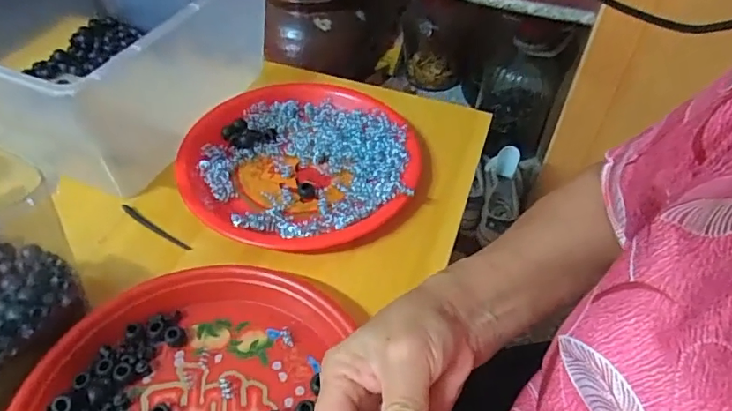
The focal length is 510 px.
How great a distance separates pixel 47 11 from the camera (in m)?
0.687

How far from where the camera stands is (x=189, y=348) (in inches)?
15.13

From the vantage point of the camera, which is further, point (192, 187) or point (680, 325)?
point (192, 187)

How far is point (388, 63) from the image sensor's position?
1502 millimetres

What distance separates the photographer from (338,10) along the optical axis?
1204 mm

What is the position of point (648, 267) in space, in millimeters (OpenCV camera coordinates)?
(128, 28, 232)

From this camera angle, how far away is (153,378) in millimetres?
370

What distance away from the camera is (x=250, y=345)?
38.7cm

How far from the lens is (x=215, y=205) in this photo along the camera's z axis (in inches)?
18.33

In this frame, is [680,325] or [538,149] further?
[538,149]

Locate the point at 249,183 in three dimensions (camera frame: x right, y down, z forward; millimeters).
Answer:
(-115, -22, 503)

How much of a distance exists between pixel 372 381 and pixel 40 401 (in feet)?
0.775

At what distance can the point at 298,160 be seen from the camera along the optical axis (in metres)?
0.522

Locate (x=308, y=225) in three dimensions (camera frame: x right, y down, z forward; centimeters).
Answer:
(-5.2, 1.8, 46.0)

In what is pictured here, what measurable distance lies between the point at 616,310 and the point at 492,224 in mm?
771

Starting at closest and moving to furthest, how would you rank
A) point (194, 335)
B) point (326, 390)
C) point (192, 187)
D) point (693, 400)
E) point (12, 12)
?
point (693, 400) < point (326, 390) < point (194, 335) < point (192, 187) < point (12, 12)

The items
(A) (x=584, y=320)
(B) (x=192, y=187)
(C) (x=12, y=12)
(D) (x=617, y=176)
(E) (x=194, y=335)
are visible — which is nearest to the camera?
(A) (x=584, y=320)

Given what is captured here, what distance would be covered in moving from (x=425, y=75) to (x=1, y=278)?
1200 millimetres

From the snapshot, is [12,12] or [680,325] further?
[12,12]

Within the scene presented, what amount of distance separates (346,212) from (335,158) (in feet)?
0.244

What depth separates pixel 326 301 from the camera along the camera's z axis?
0.394 metres

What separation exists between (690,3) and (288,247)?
1.780ft

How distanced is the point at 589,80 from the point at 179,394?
25.13 inches
